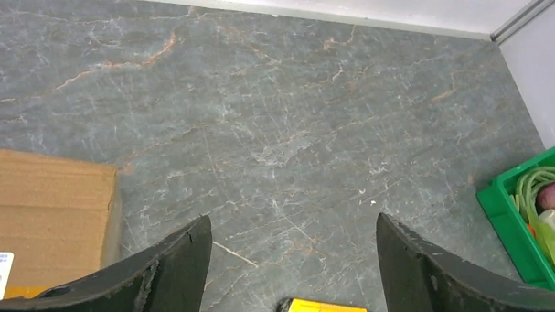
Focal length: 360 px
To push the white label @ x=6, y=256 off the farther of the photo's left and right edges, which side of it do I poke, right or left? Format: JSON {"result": "left"}
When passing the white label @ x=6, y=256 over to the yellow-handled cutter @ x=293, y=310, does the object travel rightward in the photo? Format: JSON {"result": "yes"}
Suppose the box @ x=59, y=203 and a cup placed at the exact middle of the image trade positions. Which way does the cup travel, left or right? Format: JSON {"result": "left"}
